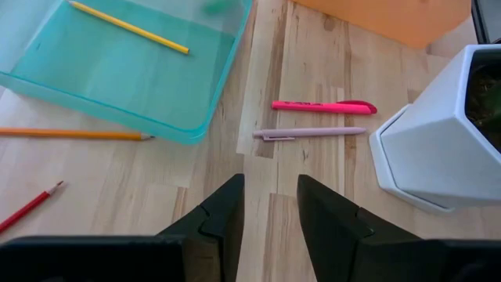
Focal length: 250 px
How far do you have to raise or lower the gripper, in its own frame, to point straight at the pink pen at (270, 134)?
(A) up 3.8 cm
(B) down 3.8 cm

(B)

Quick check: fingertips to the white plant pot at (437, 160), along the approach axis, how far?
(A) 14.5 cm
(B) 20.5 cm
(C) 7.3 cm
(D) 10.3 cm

(D)

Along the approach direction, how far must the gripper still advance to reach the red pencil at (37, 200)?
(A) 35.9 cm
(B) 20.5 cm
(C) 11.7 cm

(C)

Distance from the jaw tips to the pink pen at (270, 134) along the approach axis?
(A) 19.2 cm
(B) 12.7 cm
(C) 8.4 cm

(A)

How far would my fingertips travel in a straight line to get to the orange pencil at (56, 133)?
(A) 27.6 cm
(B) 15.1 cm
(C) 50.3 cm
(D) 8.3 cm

(A)

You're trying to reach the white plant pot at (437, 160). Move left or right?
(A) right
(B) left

(A)

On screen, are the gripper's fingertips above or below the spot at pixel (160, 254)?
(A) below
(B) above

(B)

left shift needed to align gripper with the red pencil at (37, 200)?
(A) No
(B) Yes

(B)

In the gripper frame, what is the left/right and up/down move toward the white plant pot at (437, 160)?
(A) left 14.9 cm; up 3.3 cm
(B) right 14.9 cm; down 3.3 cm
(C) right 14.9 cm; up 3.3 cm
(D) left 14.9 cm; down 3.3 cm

(B)

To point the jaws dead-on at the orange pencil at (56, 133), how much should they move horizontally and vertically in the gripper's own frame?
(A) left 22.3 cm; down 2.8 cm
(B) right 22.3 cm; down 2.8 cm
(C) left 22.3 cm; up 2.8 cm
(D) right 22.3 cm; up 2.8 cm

(A)

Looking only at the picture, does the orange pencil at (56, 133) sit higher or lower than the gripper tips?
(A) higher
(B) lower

(A)

